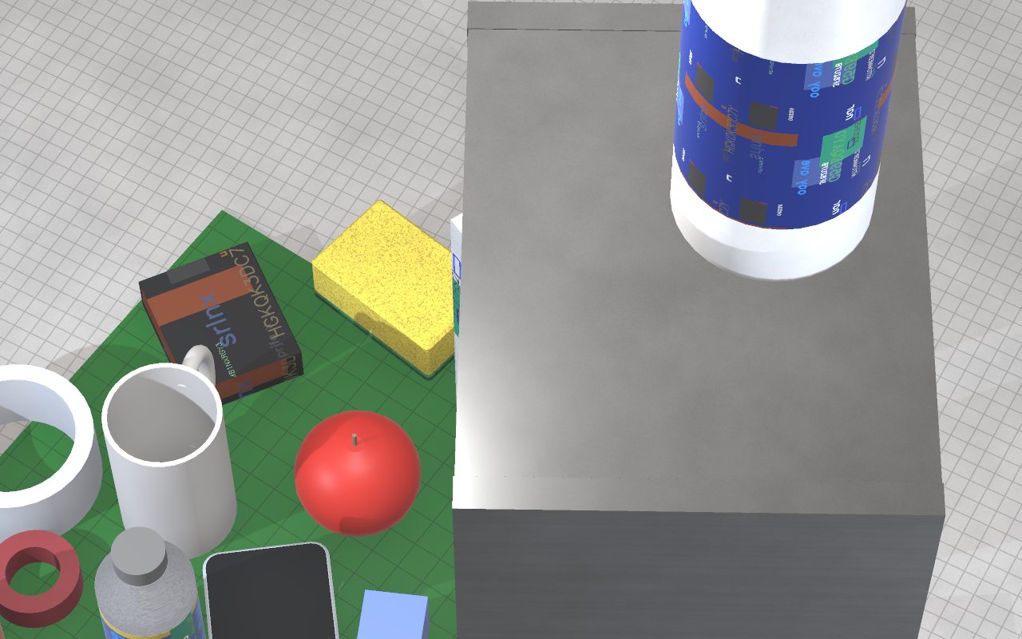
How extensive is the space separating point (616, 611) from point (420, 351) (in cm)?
57.0

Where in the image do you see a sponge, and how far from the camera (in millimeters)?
(392, 287), 1975 millimeters

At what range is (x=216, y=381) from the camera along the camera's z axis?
1.953 metres

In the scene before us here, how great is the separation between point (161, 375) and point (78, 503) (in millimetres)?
106

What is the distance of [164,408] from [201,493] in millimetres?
63

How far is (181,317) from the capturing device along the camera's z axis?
197.7cm

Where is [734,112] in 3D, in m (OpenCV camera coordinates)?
(0.089, -0.082, 1.300)

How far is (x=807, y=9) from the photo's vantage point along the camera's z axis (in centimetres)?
123.2

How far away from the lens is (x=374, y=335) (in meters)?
1.992

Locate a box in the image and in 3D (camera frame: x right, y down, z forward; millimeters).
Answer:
(224, 321), at (-173, 1, 1976)

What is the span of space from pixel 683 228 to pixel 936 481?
15.8 centimetres

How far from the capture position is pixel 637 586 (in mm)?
1389

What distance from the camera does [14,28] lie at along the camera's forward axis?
6.994 ft

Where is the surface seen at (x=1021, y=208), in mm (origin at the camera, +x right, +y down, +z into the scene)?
(321, -70, 2054)

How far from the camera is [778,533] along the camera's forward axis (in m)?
1.346

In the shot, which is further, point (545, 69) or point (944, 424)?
point (944, 424)

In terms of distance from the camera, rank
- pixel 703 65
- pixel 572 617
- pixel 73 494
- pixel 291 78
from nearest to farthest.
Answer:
pixel 703 65 → pixel 572 617 → pixel 73 494 → pixel 291 78

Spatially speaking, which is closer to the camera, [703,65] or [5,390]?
[703,65]

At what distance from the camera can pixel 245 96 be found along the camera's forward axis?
82.77 inches
